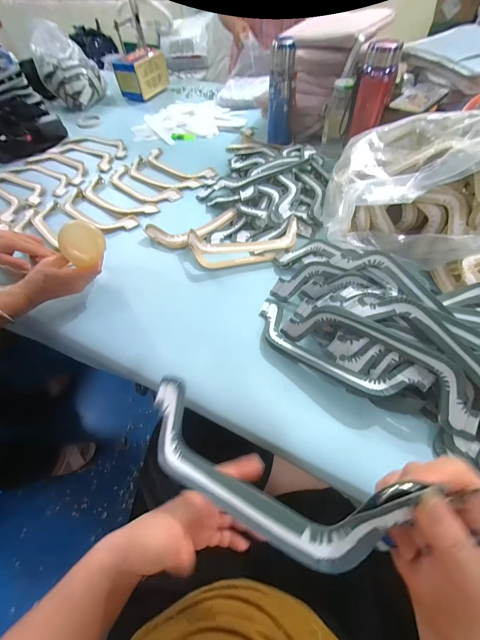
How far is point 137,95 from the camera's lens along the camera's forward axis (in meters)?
1.080

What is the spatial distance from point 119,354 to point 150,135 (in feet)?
2.704

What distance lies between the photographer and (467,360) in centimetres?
32.2

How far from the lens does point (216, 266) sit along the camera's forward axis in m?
0.551

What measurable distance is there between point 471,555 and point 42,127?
1343 millimetres

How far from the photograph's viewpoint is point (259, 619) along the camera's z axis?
1.025 ft

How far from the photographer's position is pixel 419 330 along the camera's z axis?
350 millimetres

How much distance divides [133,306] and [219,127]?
718mm

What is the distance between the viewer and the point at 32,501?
3.082ft

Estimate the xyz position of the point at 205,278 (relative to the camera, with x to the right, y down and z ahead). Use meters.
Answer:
(-0.069, -0.084, 0.537)

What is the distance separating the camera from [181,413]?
0.960ft

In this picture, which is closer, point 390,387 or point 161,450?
point 161,450

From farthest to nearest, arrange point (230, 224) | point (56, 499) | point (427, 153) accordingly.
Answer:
point (56, 499) → point (230, 224) → point (427, 153)

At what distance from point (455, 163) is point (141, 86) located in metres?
1.173

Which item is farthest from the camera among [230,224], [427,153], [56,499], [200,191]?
[56,499]

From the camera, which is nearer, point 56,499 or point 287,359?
point 287,359

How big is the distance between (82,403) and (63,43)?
4.390ft

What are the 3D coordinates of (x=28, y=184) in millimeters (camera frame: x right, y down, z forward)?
(-591, -377, 750)

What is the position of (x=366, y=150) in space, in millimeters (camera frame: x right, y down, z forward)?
(223, -300, 473)

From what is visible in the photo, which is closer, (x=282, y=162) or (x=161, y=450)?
(x=161, y=450)

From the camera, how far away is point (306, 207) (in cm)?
61.2

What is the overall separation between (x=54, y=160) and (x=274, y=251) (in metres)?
0.781

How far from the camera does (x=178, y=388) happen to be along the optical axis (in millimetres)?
307
